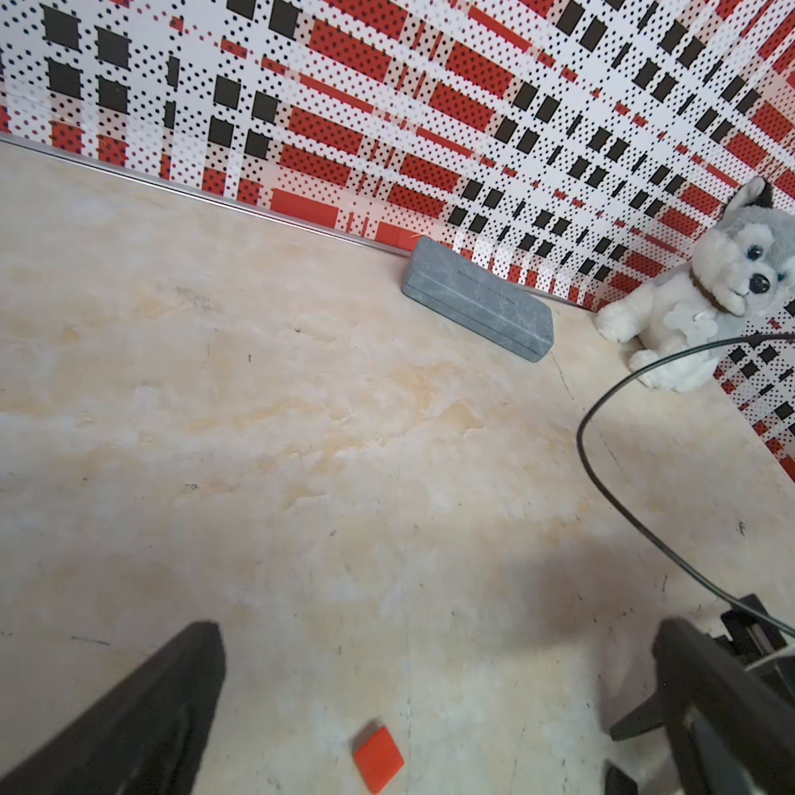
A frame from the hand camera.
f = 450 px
Input: How much should the claw move across and up or down to aim at the small red cover at x=377, y=759, in cm? Digits only. Positive means right and up.
Output: [-2.6, -13.9]
Input: Still short of the small red cover at x=377, y=759 after the jaws advance 10 cm straight ahead?
Output: nope
